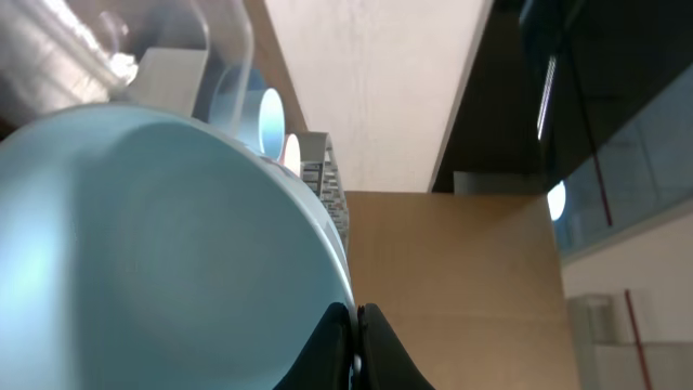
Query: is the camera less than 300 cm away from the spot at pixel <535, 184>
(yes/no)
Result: Yes.
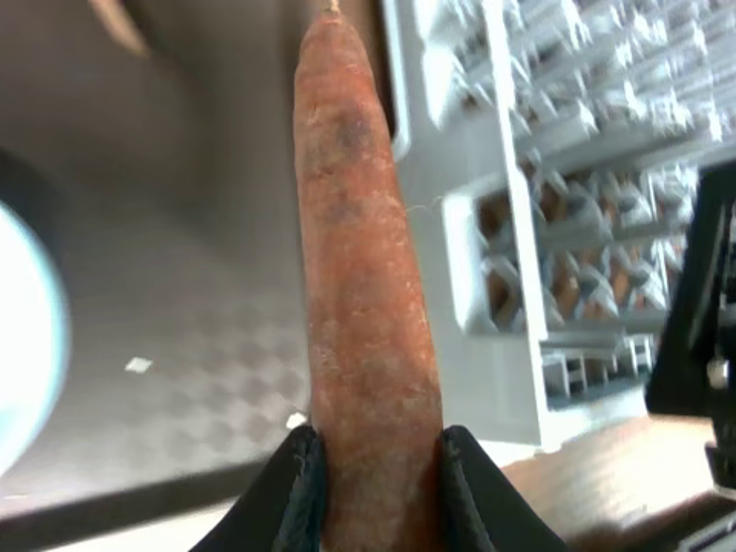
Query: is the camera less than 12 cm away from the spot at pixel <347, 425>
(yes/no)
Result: Yes.
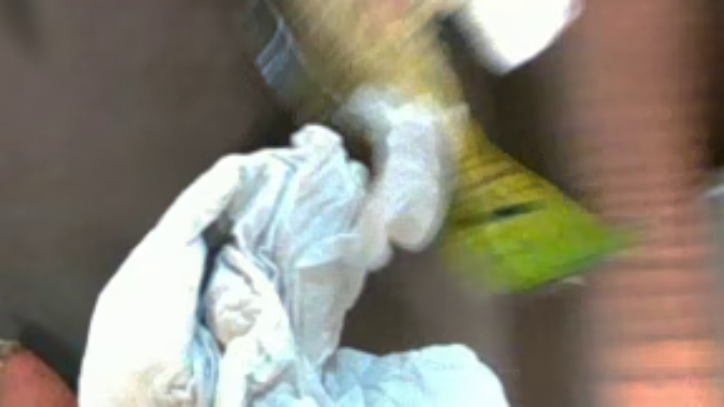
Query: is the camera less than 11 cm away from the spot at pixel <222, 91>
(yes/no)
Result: No.
